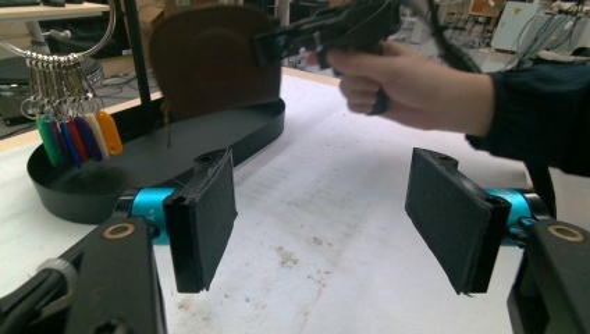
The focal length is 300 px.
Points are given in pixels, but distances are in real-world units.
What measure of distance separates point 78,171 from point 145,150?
6.6cm

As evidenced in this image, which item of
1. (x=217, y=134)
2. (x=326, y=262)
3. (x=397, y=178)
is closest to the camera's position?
(x=326, y=262)

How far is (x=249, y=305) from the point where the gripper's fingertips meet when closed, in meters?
0.120

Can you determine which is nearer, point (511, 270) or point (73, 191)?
point (511, 270)

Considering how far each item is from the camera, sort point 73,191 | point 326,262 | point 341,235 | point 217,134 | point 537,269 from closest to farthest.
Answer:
point 537,269 → point 326,262 → point 341,235 → point 73,191 → point 217,134

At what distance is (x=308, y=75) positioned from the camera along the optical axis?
26.65 inches

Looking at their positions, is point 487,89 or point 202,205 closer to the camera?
point 202,205

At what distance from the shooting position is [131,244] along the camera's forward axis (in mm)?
63

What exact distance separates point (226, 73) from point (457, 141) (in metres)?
0.333

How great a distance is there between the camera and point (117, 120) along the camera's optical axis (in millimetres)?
350

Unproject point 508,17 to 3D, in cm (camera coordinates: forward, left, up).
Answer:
(319.8, -230.0, 158.8)

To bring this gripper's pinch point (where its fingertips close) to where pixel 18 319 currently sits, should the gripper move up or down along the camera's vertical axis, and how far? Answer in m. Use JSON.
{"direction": "down", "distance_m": 0.022}

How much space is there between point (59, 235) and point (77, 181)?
0.231 feet

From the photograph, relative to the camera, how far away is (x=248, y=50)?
0.255 meters

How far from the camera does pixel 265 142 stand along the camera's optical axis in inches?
14.20

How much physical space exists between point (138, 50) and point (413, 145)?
35.1 cm

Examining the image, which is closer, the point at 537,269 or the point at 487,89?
the point at 537,269

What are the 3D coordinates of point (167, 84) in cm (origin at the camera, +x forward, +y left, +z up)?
(24.1, 10.1, 6.5)

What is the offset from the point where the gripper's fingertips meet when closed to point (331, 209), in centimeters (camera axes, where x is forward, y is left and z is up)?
(16.3, -2.4, -3.3)

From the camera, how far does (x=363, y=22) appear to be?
245 millimetres

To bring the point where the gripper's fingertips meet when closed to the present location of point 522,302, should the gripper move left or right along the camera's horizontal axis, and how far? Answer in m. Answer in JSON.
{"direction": "right", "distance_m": 0.043}

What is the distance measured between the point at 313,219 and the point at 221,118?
0.226 m

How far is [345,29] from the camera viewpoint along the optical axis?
244 mm

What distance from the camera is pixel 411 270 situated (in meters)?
0.223

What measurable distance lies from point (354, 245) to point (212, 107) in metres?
0.167

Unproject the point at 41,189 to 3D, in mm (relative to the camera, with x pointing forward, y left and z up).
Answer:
(231, 196, -19)

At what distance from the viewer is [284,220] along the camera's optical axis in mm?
259
